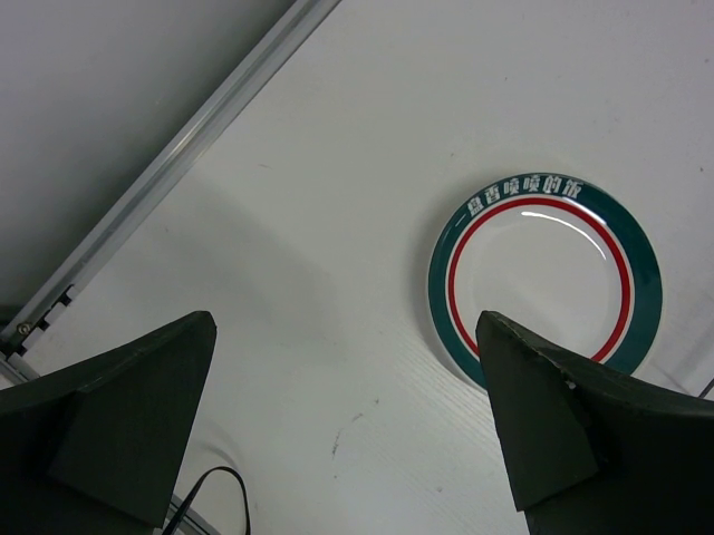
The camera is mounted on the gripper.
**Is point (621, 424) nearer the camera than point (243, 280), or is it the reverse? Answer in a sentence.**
Checking point (621, 424) against point (243, 280), the one with less depth is point (621, 424).

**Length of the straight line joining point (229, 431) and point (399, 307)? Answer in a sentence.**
The distance from point (229, 431) to point (399, 307) is 18.3 cm.

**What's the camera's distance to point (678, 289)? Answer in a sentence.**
Looking through the camera, point (678, 289) is about 39.1 cm away.

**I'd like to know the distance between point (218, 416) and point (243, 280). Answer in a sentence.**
Between point (218, 416) and point (243, 280), the distance is 12.0 cm.

